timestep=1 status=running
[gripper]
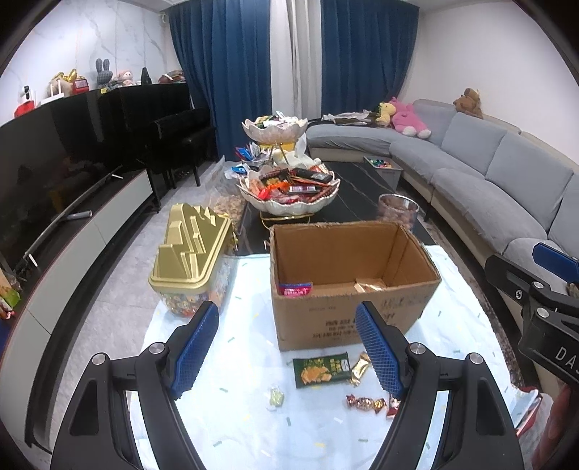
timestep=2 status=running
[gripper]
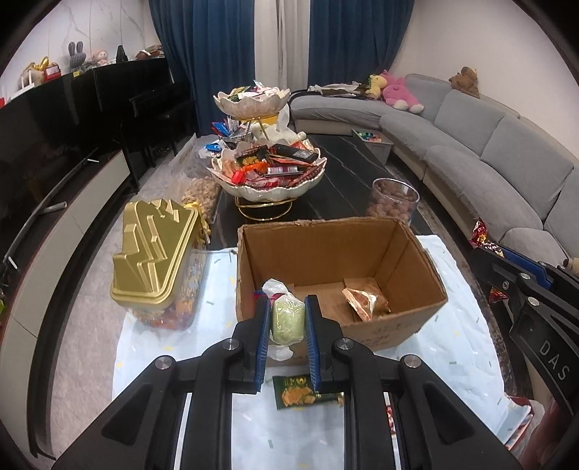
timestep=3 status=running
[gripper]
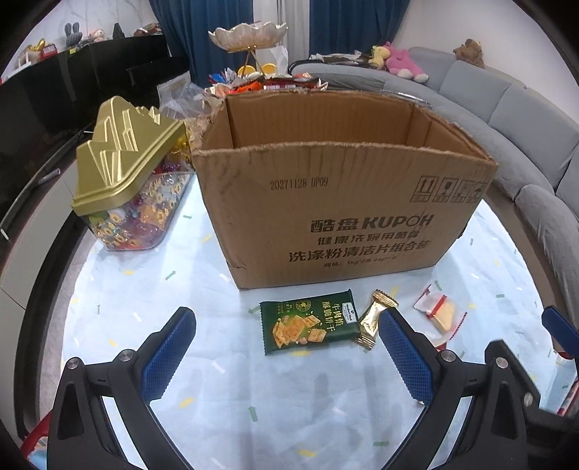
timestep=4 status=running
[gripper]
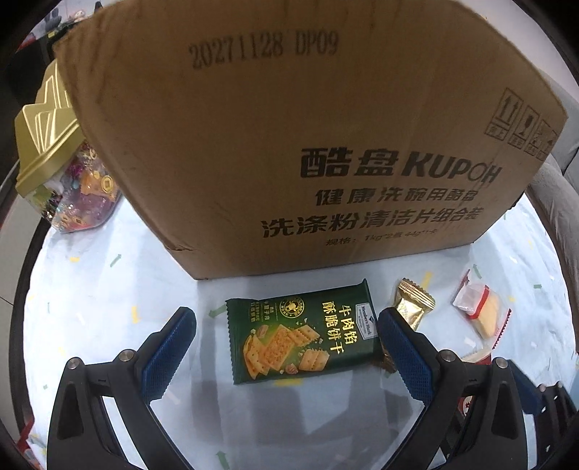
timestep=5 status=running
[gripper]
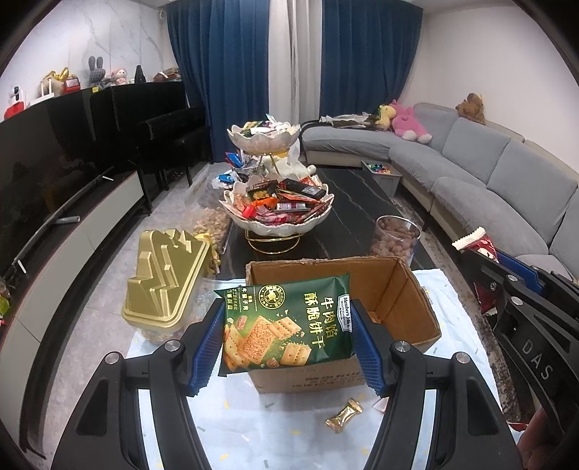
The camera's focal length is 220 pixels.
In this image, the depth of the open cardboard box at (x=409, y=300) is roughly 0.3 metres.
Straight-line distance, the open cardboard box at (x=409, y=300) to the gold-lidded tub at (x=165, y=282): 0.4 metres.
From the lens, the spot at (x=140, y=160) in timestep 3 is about 0.2 metres away.
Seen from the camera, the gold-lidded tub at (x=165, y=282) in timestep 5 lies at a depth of 0.3 metres.
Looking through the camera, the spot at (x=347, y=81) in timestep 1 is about 2.0 metres away.
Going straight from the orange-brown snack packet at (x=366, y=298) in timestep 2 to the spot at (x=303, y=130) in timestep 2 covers 1.7 metres.
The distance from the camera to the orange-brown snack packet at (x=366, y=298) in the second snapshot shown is 0.3 metres.
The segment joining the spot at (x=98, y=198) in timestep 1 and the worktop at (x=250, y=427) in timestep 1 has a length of 1.5 metres.
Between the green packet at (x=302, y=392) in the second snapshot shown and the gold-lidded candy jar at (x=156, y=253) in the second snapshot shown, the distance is 0.3 metres.
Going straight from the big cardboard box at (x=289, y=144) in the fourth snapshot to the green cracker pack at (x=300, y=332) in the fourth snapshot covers 0.1 metres.
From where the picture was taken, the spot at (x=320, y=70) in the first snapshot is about 2.0 metres away.
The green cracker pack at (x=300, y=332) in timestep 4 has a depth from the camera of 0.1 metres.
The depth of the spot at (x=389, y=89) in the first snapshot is 2.0 metres.
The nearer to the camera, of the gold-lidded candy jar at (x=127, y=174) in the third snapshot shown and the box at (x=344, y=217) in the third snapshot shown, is the box.
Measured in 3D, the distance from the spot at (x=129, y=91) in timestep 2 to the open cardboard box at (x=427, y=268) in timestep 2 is 2.3 metres.
